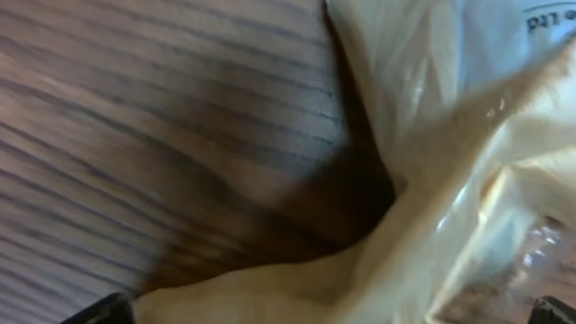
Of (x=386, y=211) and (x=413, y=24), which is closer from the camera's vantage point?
(x=413, y=24)

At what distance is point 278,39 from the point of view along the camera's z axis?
13.6 centimetres

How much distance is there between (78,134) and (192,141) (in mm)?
31

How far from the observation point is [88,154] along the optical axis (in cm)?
13.5

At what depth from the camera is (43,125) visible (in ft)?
0.440

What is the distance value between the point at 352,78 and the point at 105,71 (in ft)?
0.232

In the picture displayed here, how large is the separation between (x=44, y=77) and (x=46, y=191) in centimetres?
3.2

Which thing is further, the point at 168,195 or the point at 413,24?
the point at 168,195

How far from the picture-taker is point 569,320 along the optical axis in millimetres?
76

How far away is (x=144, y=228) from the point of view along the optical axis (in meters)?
0.137

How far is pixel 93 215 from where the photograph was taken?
13.6cm

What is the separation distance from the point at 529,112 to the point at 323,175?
0.062m

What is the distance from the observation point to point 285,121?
0.137 meters

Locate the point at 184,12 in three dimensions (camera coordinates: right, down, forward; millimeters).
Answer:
(-29, -43, 135)

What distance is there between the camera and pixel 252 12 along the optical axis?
0.135m

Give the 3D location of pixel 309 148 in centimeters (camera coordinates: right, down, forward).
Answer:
(0.7, -0.4, 13.8)

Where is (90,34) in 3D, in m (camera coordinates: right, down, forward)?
(-0.055, -0.036, 0.134)

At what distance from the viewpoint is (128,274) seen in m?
0.137

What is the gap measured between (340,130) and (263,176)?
0.027 metres

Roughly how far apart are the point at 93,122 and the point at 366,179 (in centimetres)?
8.0
